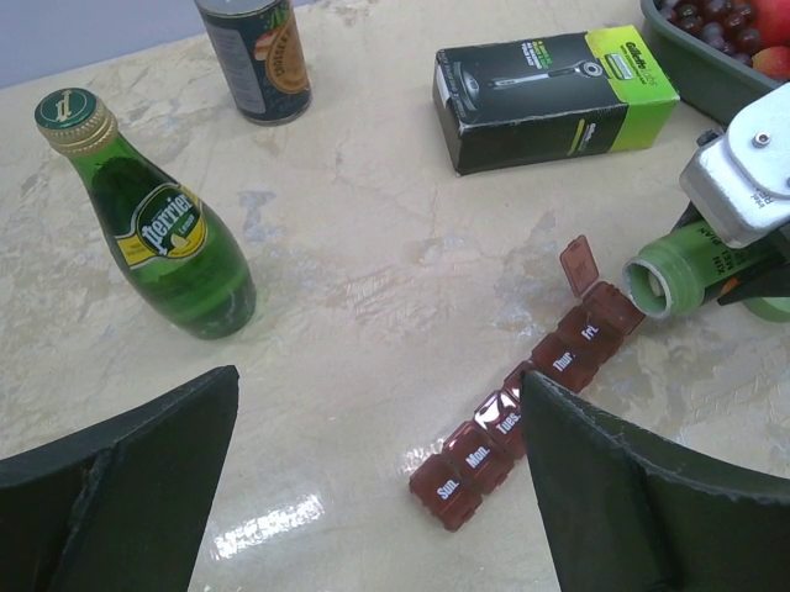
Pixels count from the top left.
Operator: Looking at the image, how far left or right of the fingertips is the green lid near column 67, row 107 (cm)?
Robot: 13.3 left
Operator: Is the black-and-lime box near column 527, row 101 left or right of the gripper, and by how much (cm)?
Robot: 11.1 right
Operator: Determine the axial distance between the fingertips and the green lid near column 67, row 107. Answer in cm. Just the number.
Robot: 11.5
Operator: how far in front of the tool tip is the black-and-lime box, along the approach
Answer in cm. Just the number.
Robot: 29.4
